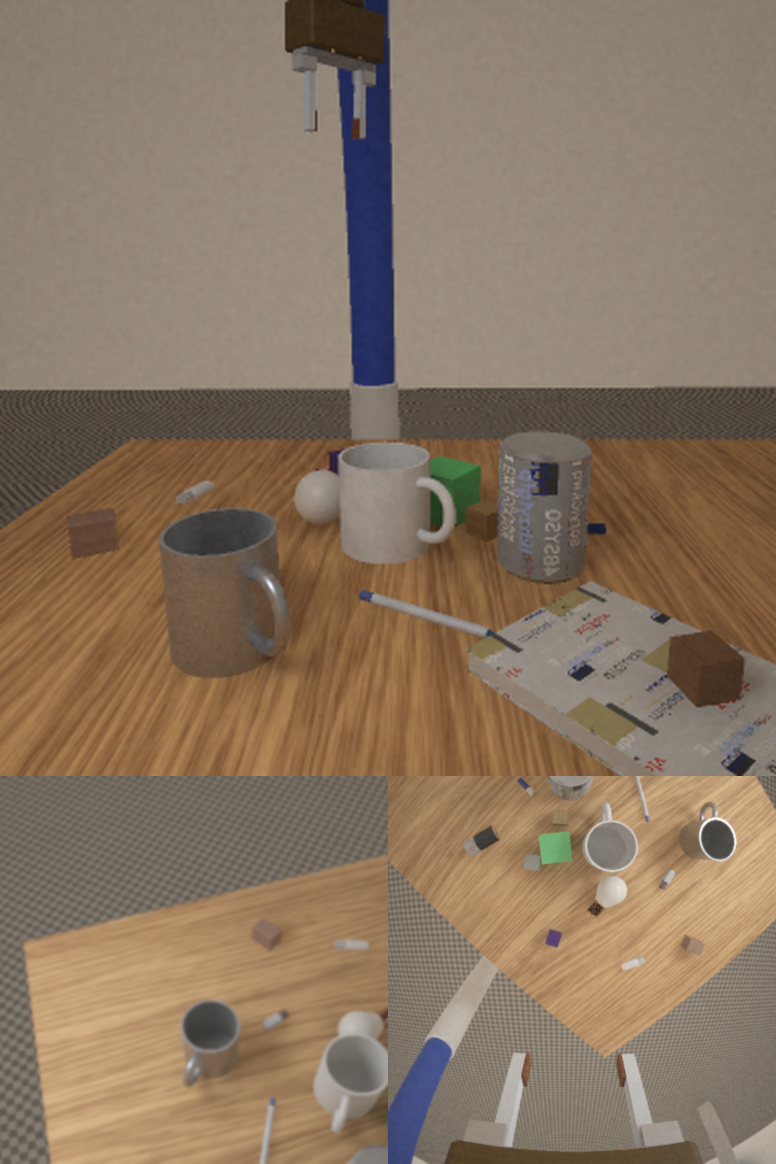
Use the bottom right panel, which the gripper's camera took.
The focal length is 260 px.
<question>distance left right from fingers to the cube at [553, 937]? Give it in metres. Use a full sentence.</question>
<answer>The side-to-side move that centers the gripper on the cube at [553, 937] is 0.042 m left.</answer>
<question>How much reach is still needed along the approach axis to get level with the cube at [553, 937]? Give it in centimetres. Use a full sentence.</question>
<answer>Along the gripper's pointing direction, the cube at [553, 937] lies ahead of the fingertips by 35.6 cm.</answer>
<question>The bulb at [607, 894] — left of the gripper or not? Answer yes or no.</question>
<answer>no</answer>
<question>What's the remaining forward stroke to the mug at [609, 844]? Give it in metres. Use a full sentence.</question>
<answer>For the fingertips to be even with the mug at [609, 844], the arm must advance 0.376 m.</answer>
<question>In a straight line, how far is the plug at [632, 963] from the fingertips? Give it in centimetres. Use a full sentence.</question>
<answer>The distance separating the plug at [632, 963] from the fingertips is 40.4 cm.</answer>
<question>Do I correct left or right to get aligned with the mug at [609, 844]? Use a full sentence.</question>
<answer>To grasp the mug at [609, 844], the jaws have to slide right.</answer>
